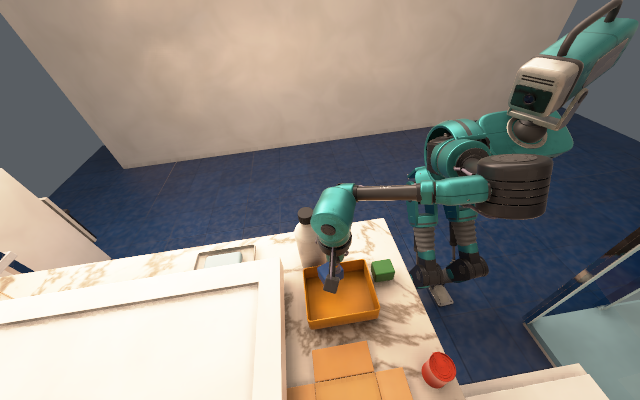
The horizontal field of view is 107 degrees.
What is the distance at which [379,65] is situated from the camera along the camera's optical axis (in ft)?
7.75

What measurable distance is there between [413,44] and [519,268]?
6.901ft

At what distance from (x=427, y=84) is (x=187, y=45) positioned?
2.35m

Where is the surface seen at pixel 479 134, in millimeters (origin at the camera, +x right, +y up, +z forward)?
(388, 159, 579)

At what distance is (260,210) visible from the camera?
6.808ft

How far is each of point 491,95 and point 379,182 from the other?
1833mm

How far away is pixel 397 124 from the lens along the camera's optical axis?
2.83 metres

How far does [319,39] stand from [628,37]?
2.10 metres

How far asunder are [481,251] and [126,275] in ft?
6.25

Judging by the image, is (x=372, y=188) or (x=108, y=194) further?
(x=108, y=194)

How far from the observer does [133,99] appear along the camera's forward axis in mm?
2274

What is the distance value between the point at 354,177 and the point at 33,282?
2.04 meters

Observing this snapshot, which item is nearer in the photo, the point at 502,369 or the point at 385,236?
the point at 385,236

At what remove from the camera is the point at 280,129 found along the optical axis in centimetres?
267.5

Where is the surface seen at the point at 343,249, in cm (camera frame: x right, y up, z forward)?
(4.4, -9.2, 44.4)

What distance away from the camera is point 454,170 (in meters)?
0.56

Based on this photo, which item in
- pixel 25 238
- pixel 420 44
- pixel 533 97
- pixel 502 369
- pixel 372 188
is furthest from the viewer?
pixel 420 44

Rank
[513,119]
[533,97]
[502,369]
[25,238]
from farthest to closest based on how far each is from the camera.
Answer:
1. [25,238]
2. [502,369]
3. [513,119]
4. [533,97]

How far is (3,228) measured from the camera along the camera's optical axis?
121.3 cm

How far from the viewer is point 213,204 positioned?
218.0cm

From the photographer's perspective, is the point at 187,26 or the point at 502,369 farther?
the point at 187,26

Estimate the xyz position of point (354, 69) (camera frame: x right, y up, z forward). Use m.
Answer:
(0.342, 1.293, 2.356)

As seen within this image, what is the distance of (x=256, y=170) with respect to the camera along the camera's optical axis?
2520 millimetres
